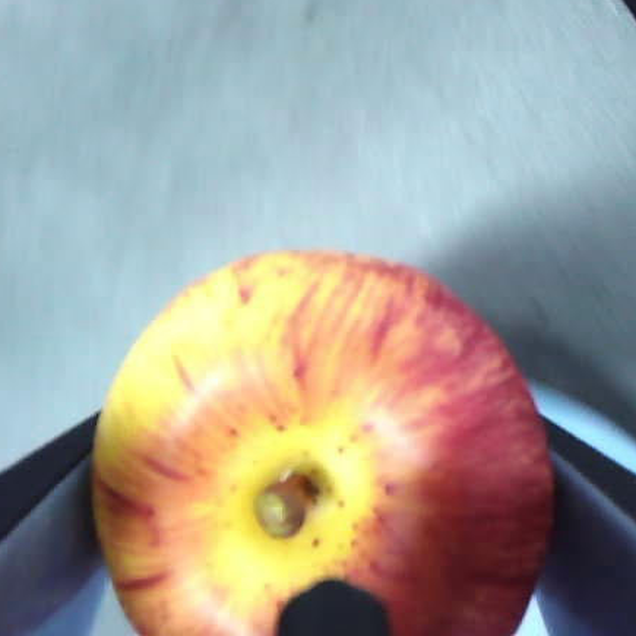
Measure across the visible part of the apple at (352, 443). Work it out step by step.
True size ~ 6.1 cm
Edges: (95, 443), (546, 443)
Size in pixels = 546 - 95 = 451 px
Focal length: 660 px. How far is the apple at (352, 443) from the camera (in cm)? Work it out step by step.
Distance from the camera = focal length * true size / size in pixels = 660 * 6.1 / 451 = 8.9 cm
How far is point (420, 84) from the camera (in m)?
0.241
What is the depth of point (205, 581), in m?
0.082
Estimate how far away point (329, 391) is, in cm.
8.3
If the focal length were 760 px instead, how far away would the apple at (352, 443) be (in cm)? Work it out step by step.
Distance from the camera = focal length * true size / size in pixels = 760 * 6.1 / 451 = 10.3 cm
